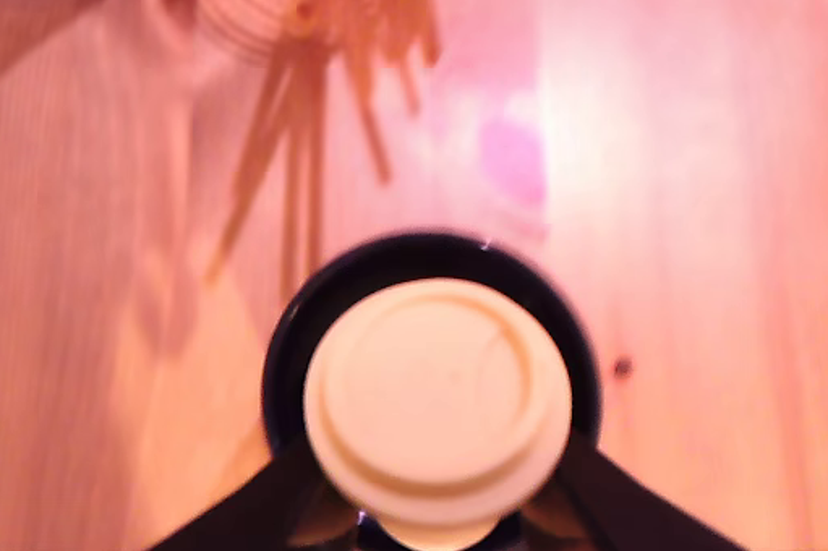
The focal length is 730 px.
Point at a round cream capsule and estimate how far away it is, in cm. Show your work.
Pixel: (438, 404)
Opposite edges: (338, 321), (536, 488)
Span in the image = √((536 − 338)² + (488 − 321)²) = 259 px
Physical span ≈ 3.4 cm
Distance from the camera = focal length × physical span ÷ span in the image = 730 × 3.4 ÷ 259 = 9.6 cm
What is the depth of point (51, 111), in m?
0.278
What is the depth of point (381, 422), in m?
0.091
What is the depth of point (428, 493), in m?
0.088
